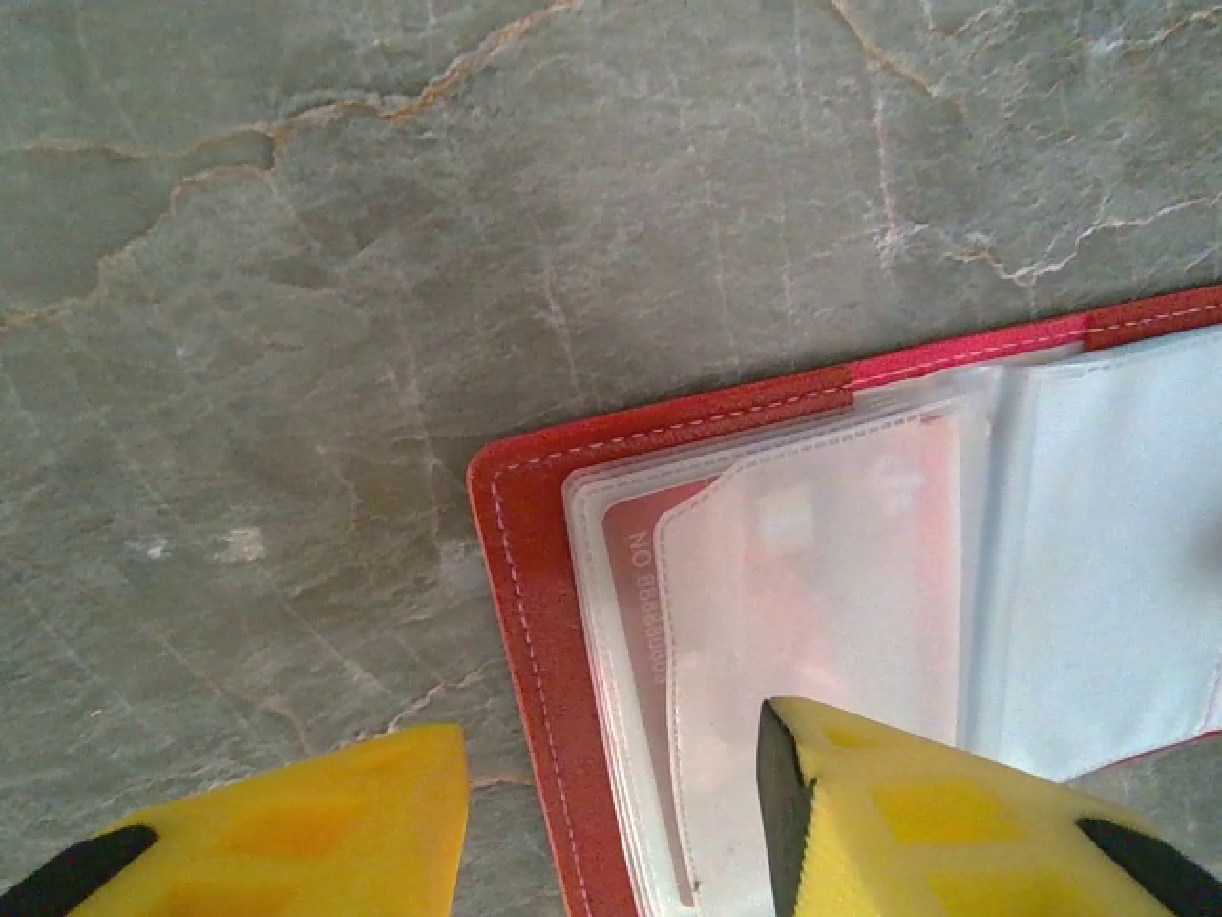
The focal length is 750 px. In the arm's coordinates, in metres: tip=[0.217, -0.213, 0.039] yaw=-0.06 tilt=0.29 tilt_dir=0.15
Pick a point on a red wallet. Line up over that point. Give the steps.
Red wallet: at (516, 478)
Going straight down, the gripper lands at: (568, 634)
Offset right in the image ≈ -0.007 m
Offset up in the image ≈ 0.026 m
Image right, in the arm's axes = (cos(yaw), sin(yaw)) = (cos(-0.06), sin(-0.06)) = (0.998, -0.060)
Image up, in the arm's axes = (-sin(yaw), cos(yaw)) = (0.060, 0.998)
Move = offset right × image right + offset up × image up = -0.007 × (0.998, -0.060) + 0.026 × (0.060, 0.998) = (-0.005, 0.026) m
Goal = tip + move = (0.217, -0.213) + (-0.005, 0.026) = (0.212, -0.187) m
Distance to move = √((-0.005)² + 0.026²) = 0.026 m
Lined up before moving (within 0.02 m)? 0.026 ≥ 0.02, so no
